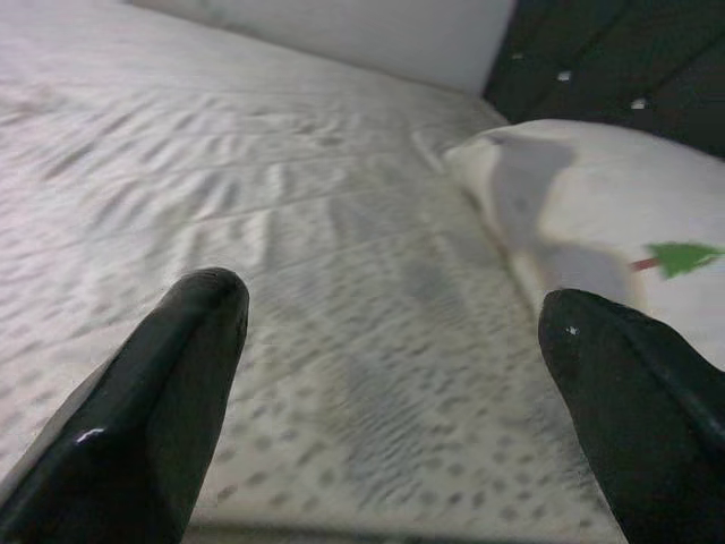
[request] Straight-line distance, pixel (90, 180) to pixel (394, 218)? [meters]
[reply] 0.321 m.
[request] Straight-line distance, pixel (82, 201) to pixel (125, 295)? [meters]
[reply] 0.142 m.
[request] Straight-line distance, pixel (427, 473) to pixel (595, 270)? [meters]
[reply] 0.217 m.
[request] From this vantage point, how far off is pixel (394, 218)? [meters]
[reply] 0.558 m.
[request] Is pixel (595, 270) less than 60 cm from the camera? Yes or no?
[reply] Yes.
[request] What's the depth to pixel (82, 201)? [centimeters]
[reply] 40.5 cm.
